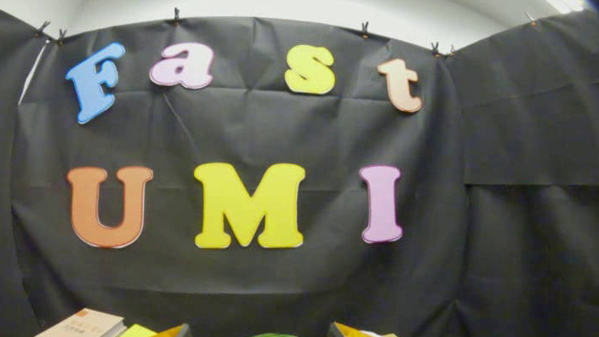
nearer to lens (the point at (447, 307) / the book located at (79, 334)) ... The book located at (79, 334).
the point at (96, 190) camera distance ... 29.7 inches.
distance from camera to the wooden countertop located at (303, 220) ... Can't see any wooden countertop.
